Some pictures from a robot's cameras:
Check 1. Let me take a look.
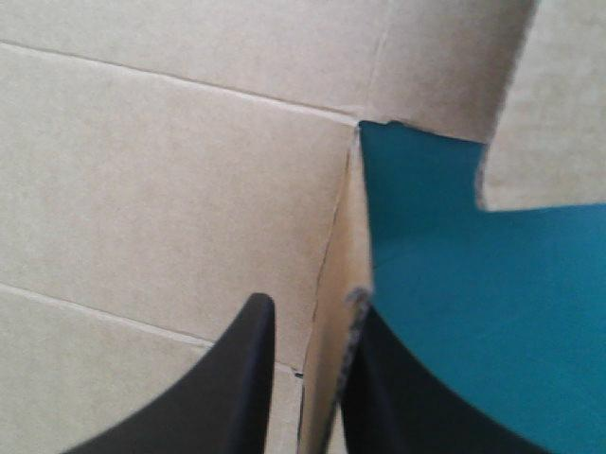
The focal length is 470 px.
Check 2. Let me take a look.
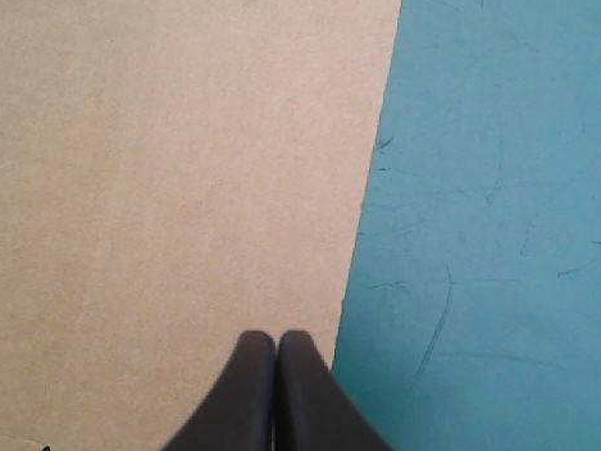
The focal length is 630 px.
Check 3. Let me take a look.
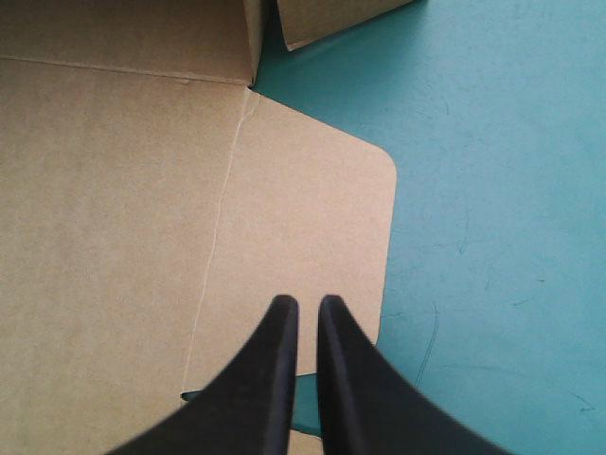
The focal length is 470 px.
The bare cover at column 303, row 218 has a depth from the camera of 270 millimeters.
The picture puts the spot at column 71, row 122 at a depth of 298 millimeters.
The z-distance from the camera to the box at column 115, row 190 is 285 millimeters.
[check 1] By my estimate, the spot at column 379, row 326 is 102 millimeters from the camera.
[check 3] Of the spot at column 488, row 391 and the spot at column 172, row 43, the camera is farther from the spot at column 172, row 43.
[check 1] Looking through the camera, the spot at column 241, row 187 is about 160 millimeters away.
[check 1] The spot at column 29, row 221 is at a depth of 186 millimeters.
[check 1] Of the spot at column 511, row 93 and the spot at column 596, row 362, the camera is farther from the spot at column 596, row 362.
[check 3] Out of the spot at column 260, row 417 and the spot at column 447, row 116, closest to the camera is the spot at column 260, row 417.
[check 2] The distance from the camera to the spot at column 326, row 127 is 258 millimeters.
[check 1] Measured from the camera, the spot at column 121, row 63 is 155 millimeters away.
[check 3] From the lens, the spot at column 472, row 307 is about 249 millimeters away.
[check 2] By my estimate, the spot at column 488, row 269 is 249 millimeters from the camera.
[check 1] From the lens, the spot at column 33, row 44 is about 160 millimeters away.
